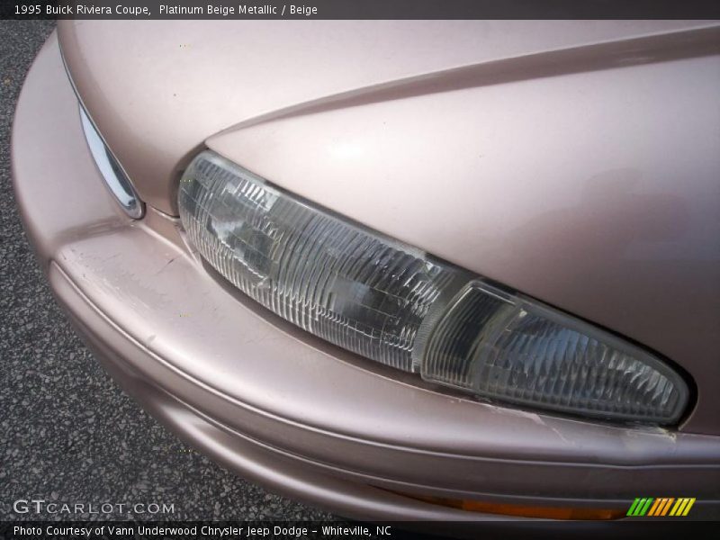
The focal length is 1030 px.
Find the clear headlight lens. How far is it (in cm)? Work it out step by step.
Location: (413, 302)
Edge pixels: (179, 202), (679, 414)
Size in pixels = sqrt((679 - 179)**2 + (414 - 202)**2) = 543 px
Actual size ~ 55.6 cm
Distance = focal length * actual size / size in pixels = 1030 * 55.6 / 543 = 105.5 cm
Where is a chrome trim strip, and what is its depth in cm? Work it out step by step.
Location: (105, 157)
Edge pixels: (57, 38), (136, 218)
Size in pixels = sqrt((136 - 57)**2 + (218 - 38)**2) = 197 px
Actual size ~ 24.5 cm
Distance = focal length * actual size / size in pixels = 1030 * 24.5 / 197 = 128.1 cm
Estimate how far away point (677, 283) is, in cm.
99.8
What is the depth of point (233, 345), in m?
1.114
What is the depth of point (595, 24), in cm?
110.1
